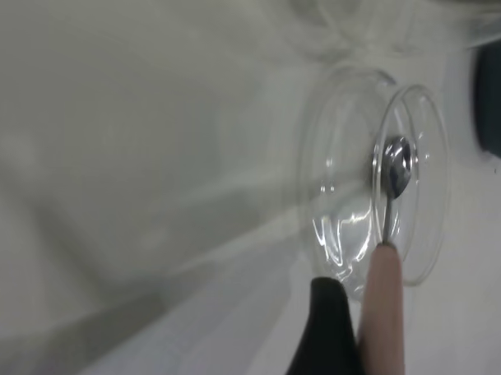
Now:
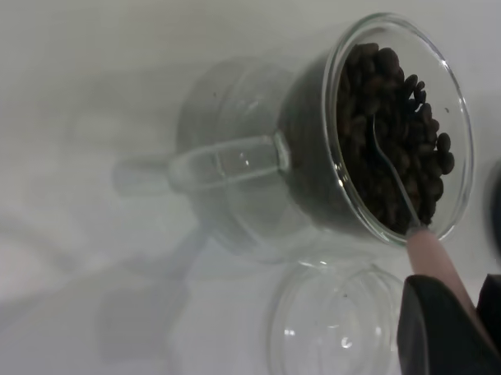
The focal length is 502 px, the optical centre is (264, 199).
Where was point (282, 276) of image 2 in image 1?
[316, 84]
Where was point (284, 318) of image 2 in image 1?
[314, 140]
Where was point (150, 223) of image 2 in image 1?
out of view
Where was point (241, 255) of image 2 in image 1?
[276, 36]
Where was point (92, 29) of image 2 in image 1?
out of view
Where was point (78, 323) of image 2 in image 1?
[63, 53]
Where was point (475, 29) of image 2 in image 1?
out of view
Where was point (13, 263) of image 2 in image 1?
out of view
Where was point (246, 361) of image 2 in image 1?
[274, 185]
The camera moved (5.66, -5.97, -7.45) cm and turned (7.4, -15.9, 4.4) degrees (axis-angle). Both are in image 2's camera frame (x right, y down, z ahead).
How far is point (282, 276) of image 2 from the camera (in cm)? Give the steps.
In image 1: (316, 84)
Lens distortion: small
Without the rotation = (316, 84) rotated by (-7.4, 15.9, -4.4) degrees = (455, 136)
Parallax in x = 455 − 282 = 173 px
Pixels from centre = 455 − 264 = 191 px
Depth = (focal length × move right − pixels from centre × move ahead) ÷ parallax = (502 × 5.66 − 191 × (-7.45)) ÷ 173 = (2841.32 − (-1422.95)) ÷ 173 = 4264.27 ÷ 173 = 24.6 cm
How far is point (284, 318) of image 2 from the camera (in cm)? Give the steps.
In image 1: (314, 140)
Lens distortion: small
Without the rotation = (314, 140) rotated by (-7.4, 15.9, -4.4) degrees = (459, 194)
Parallax in x = 459 − 284 = 175 px
Pixels from centre = 459 − 264 = 195 px
Depth = (focal length × move right − pixels from centre × move ahead) ÷ parallax = (502 × 5.66 − 195 × (-7.45)) ÷ 175 = (2841.32 − (-1452.75)) ÷ 175 = 4294.07 ÷ 175 = 24.5 cm
